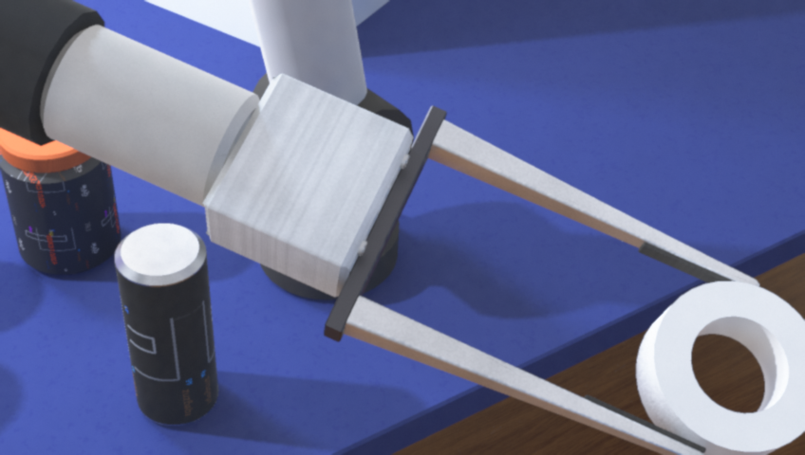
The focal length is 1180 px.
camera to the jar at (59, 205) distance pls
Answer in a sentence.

The depth is 812 mm.

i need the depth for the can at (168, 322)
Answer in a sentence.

I'd estimate 696 mm.

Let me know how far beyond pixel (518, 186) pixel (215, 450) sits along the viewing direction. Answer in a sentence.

My estimate is 352 mm.

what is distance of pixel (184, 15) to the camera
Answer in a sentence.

It's about 1132 mm away.

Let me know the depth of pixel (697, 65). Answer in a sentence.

It's roughly 1109 mm from the lens.

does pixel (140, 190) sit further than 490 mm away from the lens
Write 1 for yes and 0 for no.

1

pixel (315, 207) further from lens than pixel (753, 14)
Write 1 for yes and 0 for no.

0

